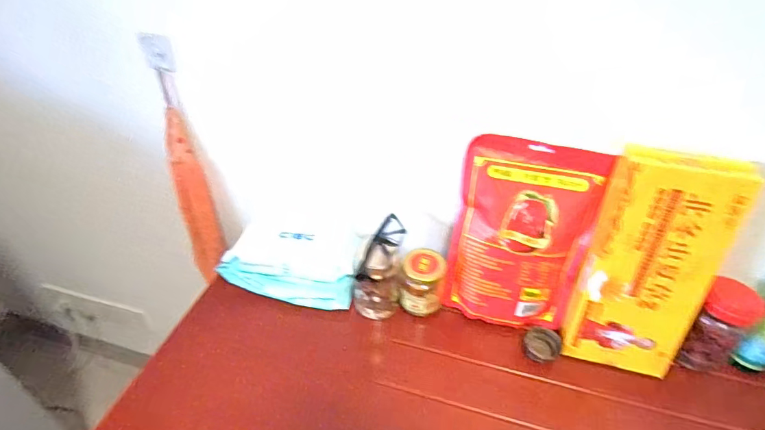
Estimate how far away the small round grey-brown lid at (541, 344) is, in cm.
63.3
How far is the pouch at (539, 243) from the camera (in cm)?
61.1
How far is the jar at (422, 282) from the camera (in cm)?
65.7
